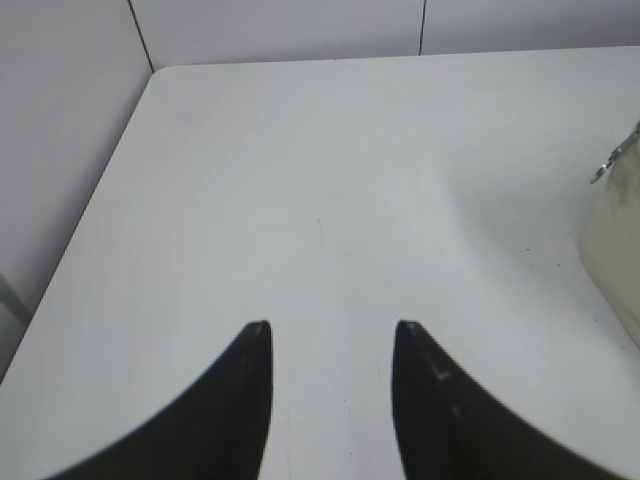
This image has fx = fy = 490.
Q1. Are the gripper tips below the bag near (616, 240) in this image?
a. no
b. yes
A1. b

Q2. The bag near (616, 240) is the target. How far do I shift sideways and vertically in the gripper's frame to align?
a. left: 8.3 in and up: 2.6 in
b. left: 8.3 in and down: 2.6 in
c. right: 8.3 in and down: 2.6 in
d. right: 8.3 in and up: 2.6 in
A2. c

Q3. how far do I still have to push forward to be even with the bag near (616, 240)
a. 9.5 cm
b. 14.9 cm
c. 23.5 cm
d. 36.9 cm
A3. c

